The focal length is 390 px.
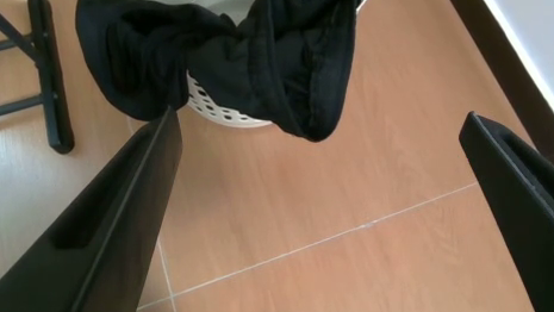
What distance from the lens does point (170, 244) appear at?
76.5 centimetres

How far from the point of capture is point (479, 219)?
764 millimetres

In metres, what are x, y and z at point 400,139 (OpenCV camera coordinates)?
(0.268, -0.035, 0.823)

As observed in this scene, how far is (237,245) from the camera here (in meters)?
0.762

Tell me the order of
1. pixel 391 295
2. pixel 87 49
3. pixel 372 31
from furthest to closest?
1. pixel 372 31
2. pixel 391 295
3. pixel 87 49

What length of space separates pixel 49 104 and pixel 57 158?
0.117 m

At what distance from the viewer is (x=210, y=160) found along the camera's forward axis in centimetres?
82.1

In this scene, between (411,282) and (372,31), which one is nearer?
(411,282)

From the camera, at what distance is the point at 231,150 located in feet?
2.715

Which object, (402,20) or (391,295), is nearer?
(391,295)

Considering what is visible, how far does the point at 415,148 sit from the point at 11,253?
0.827m

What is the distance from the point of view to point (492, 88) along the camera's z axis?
0.857 metres

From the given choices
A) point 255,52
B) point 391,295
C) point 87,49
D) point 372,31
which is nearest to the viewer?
point 255,52

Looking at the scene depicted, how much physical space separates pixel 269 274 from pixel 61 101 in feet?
1.888

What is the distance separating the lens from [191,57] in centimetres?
51.7

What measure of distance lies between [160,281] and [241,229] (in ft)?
0.582

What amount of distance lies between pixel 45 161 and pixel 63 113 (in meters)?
0.106

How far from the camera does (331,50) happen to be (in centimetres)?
46.7

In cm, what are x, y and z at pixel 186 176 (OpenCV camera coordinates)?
(-18.4, 4.3, 80.8)

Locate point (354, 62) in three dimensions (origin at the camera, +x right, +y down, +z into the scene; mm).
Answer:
(181, -216, 883)

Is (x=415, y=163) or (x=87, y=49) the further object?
(x=415, y=163)

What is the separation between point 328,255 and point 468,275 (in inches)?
10.70

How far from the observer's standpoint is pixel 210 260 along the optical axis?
0.754m
